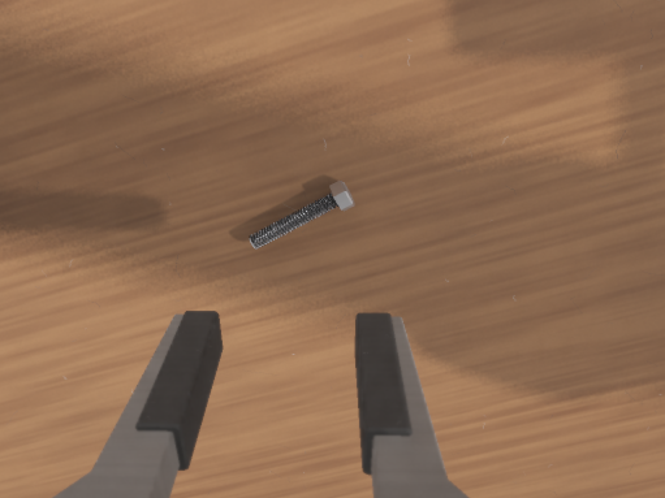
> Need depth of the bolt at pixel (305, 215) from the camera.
16.6 centimeters
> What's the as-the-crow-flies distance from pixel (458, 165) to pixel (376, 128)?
3.2 centimeters
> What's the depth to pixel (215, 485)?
23.3 centimeters
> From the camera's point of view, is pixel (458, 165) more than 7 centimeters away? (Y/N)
Y
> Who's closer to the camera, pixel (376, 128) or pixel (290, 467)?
Pixel (376, 128)
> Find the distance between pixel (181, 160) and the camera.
16.2 centimeters
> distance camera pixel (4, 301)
18.3 centimeters
